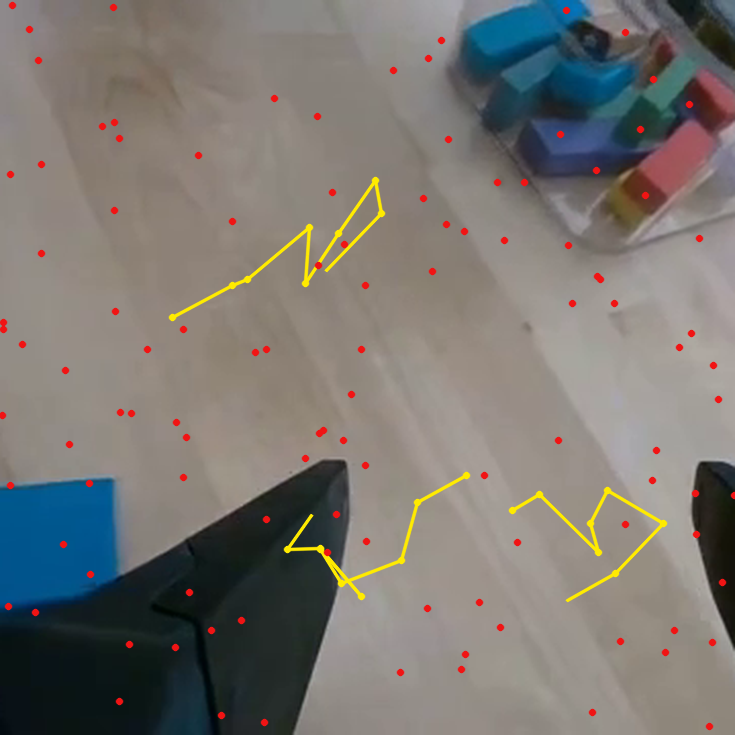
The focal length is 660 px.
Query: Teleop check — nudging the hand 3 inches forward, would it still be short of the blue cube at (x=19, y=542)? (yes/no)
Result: no
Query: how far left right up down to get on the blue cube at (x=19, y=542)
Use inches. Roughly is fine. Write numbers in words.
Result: five inches to the left and one inch down
